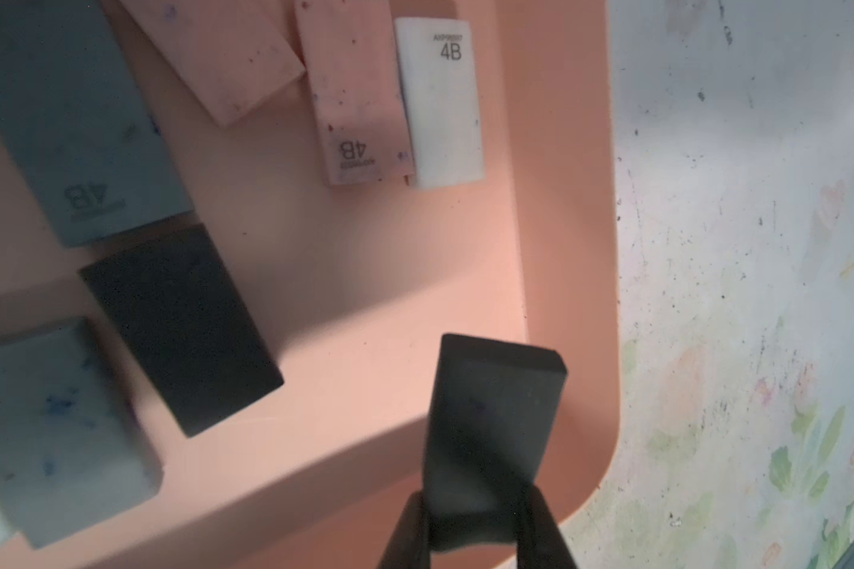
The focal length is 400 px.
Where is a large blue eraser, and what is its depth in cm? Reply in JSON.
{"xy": [28, 404], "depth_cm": 8.3}
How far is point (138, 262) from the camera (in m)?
0.088
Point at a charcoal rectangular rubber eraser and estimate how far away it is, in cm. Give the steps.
Position in the image: (164, 292)
Opposite edges: (139, 244), (231, 415)
Apparent size = sqrt((231 - 139)^2 + (415 - 244)^2) = 194 px
True size: about 4.5 cm
Depth = focal length * true size / apparent size = 400 * 4.5 / 194 = 9.3 cm
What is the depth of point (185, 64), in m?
0.087
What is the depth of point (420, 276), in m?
0.133
